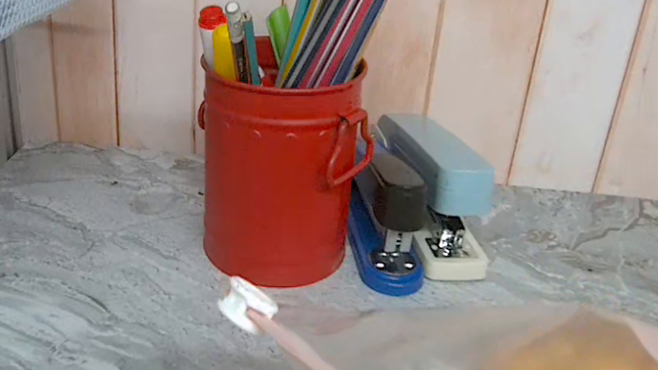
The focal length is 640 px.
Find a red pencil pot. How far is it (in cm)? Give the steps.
Pixel: (282, 136)
Edge pixels: (283, 88), (291, 286)
Size in pixels = √((291 − 283)² + (286 − 88)²) = 198 px
Actual size ≈ 11.0 cm
Distance = focal length × actual size ÷ size in pixels = 640 × 11.0 ÷ 198 = 35.6 cm
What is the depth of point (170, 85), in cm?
50.8
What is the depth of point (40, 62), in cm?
52.3
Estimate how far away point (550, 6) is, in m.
0.448
